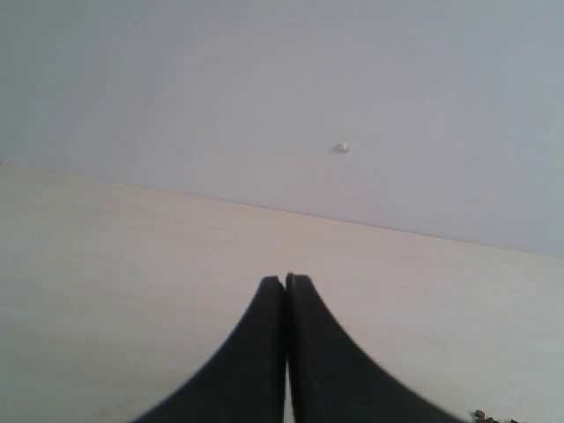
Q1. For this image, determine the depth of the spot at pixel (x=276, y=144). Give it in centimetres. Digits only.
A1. 70.8

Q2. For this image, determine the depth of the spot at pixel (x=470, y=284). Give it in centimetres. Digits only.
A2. 64.6

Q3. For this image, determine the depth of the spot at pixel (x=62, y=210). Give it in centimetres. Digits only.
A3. 61.5

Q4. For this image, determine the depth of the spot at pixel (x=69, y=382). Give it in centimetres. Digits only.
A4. 35.7

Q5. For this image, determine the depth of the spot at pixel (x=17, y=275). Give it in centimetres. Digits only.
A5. 46.8

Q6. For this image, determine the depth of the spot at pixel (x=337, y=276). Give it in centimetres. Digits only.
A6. 59.1

